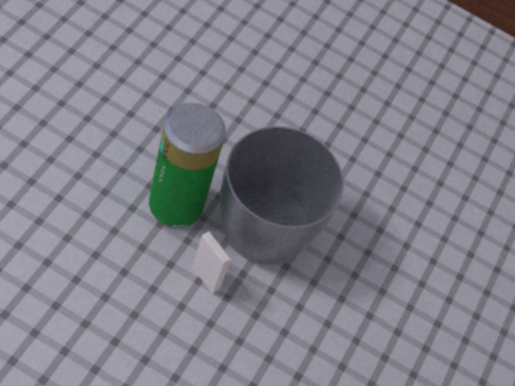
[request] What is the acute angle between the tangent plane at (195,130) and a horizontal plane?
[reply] 0°
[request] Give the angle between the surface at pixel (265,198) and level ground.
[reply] 0°
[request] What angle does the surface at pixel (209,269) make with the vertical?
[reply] 0°
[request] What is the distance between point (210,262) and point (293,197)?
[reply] 5.3 inches
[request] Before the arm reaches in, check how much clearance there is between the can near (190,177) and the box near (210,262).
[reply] 1.5 inches
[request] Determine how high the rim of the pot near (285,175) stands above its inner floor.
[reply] 3.3 inches
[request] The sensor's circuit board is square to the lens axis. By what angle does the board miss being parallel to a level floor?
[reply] 34°
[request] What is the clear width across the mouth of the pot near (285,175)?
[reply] 4.1 inches
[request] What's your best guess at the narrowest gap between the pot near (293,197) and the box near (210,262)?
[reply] 1.0 inches
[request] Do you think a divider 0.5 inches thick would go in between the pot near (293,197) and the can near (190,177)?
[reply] No
